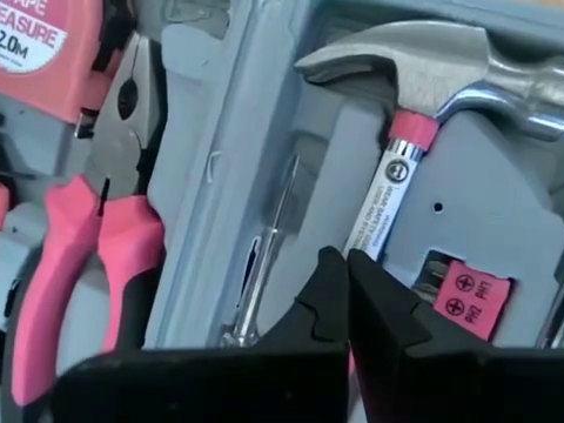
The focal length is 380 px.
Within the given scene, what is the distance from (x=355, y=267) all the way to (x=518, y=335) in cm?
5.2

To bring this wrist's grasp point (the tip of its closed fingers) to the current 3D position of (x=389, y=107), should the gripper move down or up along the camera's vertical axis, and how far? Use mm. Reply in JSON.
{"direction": "up", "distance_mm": 49}

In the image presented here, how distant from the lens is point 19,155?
0.142 m

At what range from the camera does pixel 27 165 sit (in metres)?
0.142

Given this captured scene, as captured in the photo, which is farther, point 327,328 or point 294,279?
point 294,279

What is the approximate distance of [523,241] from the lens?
3.87 inches

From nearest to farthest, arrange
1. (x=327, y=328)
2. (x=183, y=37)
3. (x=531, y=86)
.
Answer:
1. (x=327, y=328)
2. (x=531, y=86)
3. (x=183, y=37)

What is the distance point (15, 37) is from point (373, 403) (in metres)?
0.153

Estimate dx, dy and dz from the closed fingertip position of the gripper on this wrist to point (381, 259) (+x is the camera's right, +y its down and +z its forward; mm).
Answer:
(9, -5, 1)

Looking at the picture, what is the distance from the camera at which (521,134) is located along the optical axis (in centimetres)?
9.9

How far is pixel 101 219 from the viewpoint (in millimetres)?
130

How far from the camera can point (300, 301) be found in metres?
0.075

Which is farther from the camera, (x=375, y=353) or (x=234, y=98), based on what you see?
(x=234, y=98)

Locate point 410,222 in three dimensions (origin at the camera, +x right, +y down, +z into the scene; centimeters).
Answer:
(3.7, 0.3, 10.6)

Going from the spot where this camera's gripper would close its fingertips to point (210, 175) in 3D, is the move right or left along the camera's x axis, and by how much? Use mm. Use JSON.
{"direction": "left", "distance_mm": 41}

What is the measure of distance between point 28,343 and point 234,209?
0.284 ft

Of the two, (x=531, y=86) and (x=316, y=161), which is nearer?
(x=531, y=86)

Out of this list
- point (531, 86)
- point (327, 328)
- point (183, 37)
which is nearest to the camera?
point (327, 328)

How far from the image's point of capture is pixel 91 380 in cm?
3.7

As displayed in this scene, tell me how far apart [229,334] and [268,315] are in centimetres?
1.4

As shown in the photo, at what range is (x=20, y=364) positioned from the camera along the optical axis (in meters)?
0.136

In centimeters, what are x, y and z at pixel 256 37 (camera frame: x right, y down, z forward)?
(-0.7, -4.9, 10.8)

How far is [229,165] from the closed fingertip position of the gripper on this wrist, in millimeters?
48

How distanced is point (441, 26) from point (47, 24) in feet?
0.396

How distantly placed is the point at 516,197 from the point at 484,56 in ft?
0.126

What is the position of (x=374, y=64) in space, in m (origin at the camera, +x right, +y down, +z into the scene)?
(0.026, -0.041, 0.104)

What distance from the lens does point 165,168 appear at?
4.82 inches
